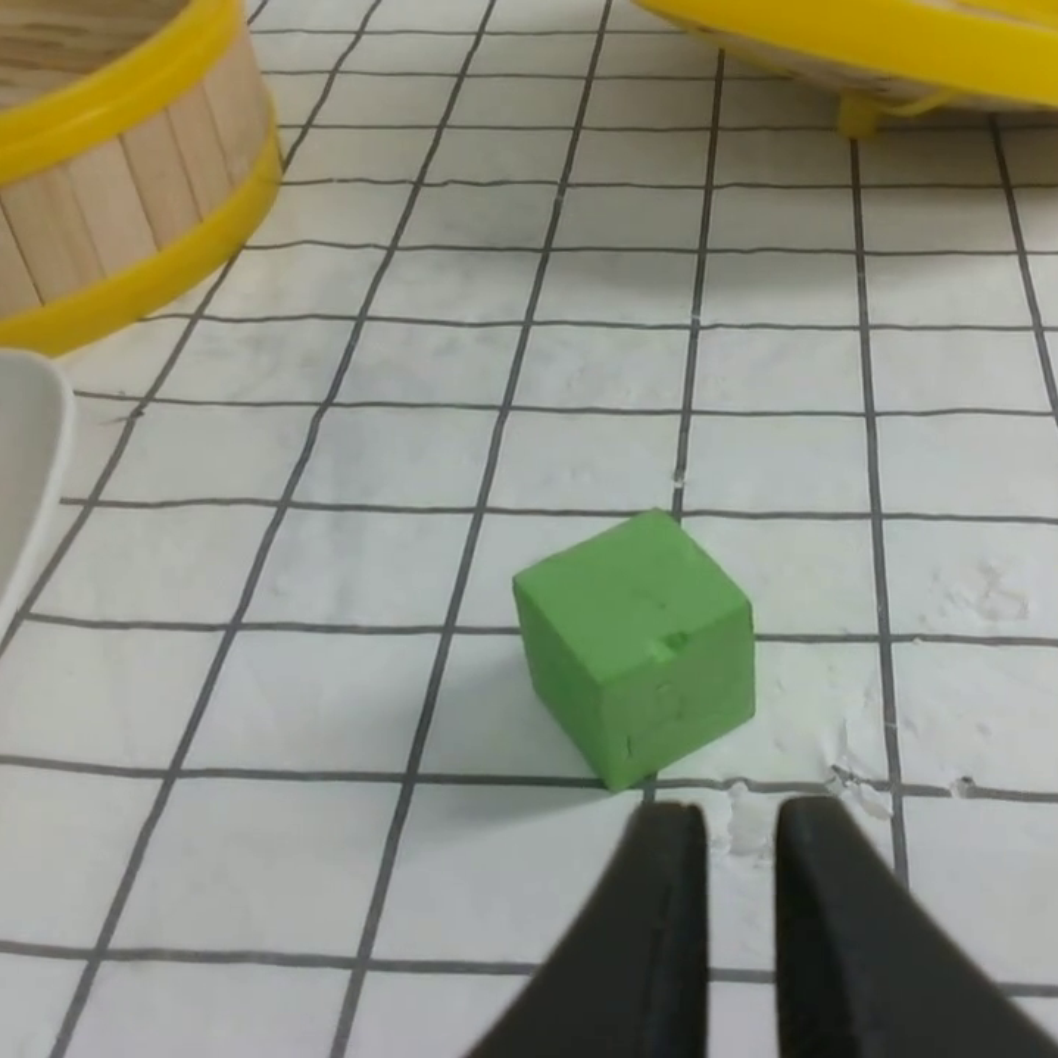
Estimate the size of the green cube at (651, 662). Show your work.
Physical size: about 4.7 cm
Edge pixels: (581, 541), (701, 747)
Size in pixels = sqrt((701 - 581)^2 + (747 - 541)^2) = 238 px
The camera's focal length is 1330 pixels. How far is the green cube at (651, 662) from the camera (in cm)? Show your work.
Distance = focal length * physical size / size in pixels = 1330 * 4.7 / 238 = 26.3 cm
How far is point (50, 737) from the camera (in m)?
0.275
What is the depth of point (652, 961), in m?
0.079
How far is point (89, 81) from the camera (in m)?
0.346
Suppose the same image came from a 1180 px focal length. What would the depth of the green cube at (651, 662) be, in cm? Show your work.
Distance = focal length * physical size / size in pixels = 1180 * 4.7 / 238 = 23.3 cm
